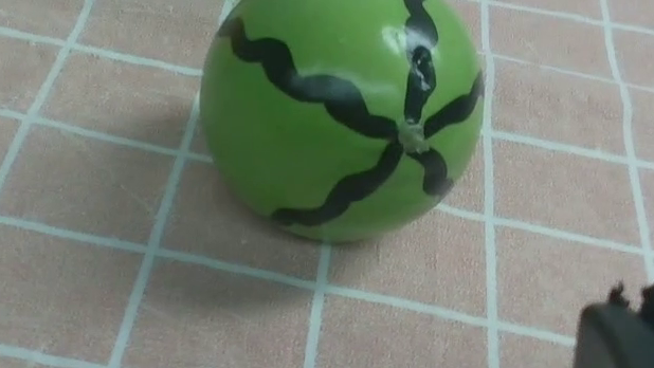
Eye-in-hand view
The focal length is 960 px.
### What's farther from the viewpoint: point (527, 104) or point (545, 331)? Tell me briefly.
Point (527, 104) is deeper.

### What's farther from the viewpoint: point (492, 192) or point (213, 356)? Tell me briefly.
Point (492, 192) is deeper.

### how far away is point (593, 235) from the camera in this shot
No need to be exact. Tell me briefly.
Depth: 0.30 meters.

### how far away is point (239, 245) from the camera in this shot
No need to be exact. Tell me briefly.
The camera is 0.27 meters from point (239, 245).

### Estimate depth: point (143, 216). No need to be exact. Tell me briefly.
The depth is 0.27 meters.

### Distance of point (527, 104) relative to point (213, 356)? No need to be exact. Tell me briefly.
Around 0.16 meters.

